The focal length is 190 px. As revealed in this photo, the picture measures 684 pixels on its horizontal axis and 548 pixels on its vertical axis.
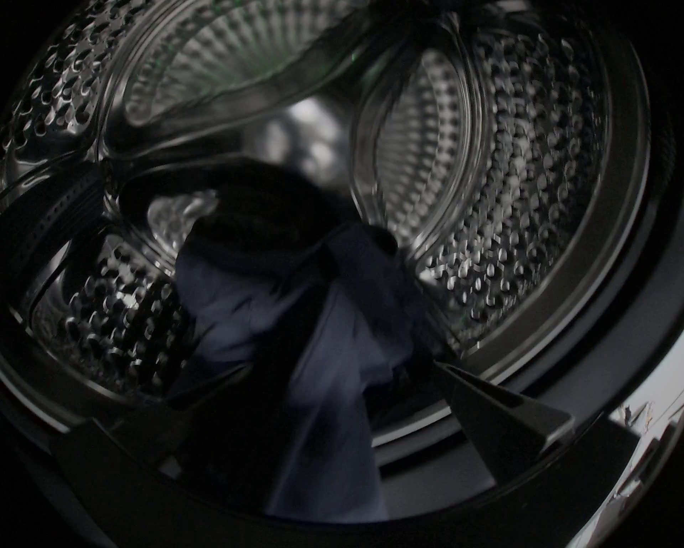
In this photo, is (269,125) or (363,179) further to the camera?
(363,179)

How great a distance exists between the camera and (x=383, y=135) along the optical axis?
0.542 feet

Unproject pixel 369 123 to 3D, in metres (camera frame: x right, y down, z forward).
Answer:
(0.027, -0.145, 0.148)

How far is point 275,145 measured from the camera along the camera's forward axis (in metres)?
0.143

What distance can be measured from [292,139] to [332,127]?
0.039m

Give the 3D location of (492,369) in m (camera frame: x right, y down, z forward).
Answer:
(0.119, 0.075, 0.109)

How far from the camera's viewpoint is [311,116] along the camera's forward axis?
0.133 metres

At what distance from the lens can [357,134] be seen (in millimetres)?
152

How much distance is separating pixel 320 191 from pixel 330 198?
14 mm

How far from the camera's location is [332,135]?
14.8 centimetres

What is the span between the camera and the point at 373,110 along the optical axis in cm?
13.7

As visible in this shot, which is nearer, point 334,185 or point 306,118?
point 306,118

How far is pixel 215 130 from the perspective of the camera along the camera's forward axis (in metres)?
0.120

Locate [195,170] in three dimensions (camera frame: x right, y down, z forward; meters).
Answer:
(-0.146, -0.104, 0.140)

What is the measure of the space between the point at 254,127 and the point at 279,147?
3.0 cm

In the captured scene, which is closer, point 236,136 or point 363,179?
point 236,136

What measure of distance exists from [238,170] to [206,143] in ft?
0.137

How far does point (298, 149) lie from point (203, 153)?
0.308ft

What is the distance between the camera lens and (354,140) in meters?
0.155

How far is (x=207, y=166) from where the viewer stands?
142 millimetres

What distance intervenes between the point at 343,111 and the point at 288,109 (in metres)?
0.049
